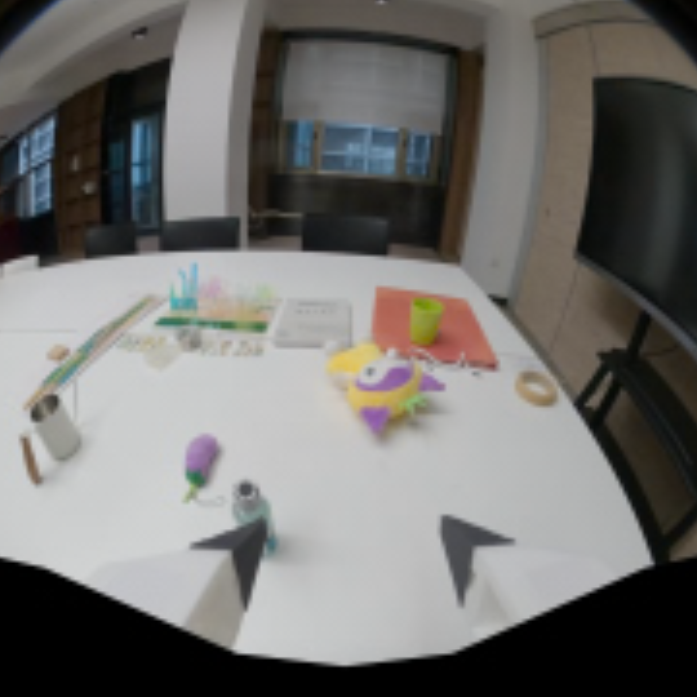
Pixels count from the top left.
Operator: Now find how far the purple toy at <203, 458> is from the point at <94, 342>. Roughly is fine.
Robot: 0.5 metres
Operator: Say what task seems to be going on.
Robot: The open gripper seems to be getting ready to pick up or move something on the table.
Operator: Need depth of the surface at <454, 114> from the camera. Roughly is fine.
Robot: 3.7 metres
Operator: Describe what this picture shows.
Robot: A gripper reaches over a white table in a meeting room, with toys, a bottle, cups, tape and craft items spread across it.
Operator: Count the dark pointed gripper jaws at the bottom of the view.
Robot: There are two dark gripper jaws.
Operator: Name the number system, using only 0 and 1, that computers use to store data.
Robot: Binary
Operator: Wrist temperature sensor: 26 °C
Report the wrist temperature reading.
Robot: 26 °C
